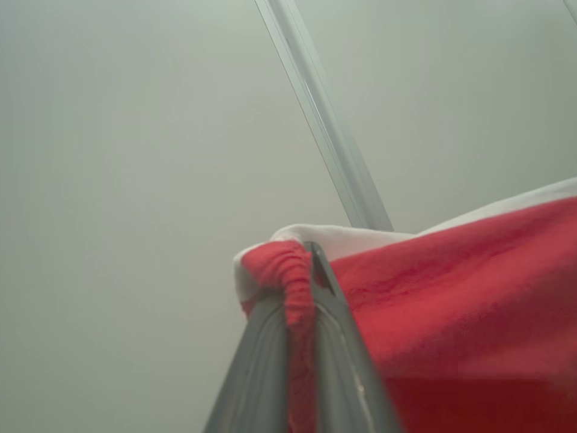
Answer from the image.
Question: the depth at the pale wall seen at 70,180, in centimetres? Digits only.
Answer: 35.5

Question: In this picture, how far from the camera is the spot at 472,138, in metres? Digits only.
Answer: 0.595

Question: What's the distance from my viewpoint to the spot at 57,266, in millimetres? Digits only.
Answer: 333

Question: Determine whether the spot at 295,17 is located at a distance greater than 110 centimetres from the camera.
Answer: no

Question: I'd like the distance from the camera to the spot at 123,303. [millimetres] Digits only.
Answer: 346

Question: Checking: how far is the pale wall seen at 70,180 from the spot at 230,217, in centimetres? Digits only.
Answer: 18.9

